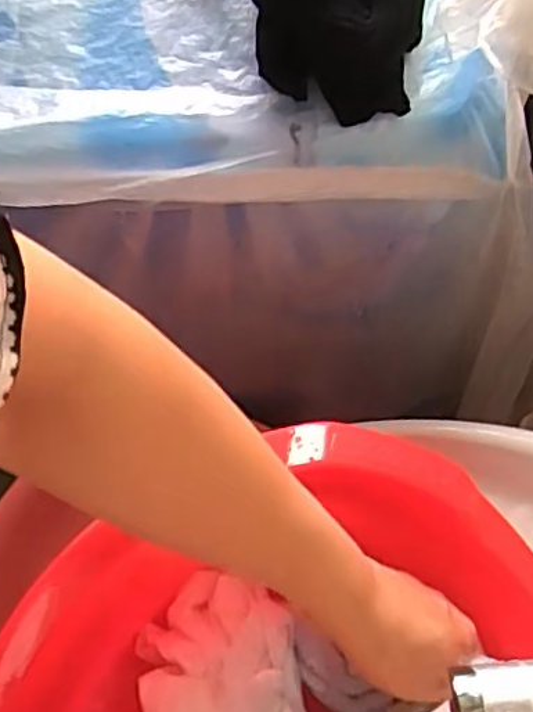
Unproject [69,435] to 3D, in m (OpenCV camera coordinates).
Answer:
(-0.069, 0.027, 0.284)

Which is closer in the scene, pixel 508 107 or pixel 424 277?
pixel 508 107

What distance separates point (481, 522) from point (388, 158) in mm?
220

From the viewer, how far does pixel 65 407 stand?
27.3cm

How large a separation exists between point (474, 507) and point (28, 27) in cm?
38.6

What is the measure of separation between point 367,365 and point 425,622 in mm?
289

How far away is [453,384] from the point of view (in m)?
0.682

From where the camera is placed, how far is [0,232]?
22.5cm

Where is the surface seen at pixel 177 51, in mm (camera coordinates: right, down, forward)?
(-53, -181, 466)

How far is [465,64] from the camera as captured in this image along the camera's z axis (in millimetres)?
461

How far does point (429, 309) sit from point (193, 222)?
0.686 ft

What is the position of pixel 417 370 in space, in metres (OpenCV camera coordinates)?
(0.129, 0.012, 0.675)

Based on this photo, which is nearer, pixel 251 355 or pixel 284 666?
pixel 284 666

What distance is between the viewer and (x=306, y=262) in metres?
0.550

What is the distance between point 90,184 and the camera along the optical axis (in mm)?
463

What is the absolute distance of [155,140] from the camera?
45.5 centimetres

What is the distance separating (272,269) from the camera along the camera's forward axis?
21.90 inches

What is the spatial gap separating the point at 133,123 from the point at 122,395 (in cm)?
22.5

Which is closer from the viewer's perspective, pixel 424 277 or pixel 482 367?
pixel 424 277

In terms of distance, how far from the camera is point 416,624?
16.06 inches

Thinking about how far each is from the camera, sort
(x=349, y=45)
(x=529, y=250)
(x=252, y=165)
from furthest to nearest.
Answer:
(x=529, y=250)
(x=252, y=165)
(x=349, y=45)

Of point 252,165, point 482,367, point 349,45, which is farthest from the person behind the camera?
point 482,367

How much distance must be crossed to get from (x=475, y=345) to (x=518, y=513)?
0.146 metres
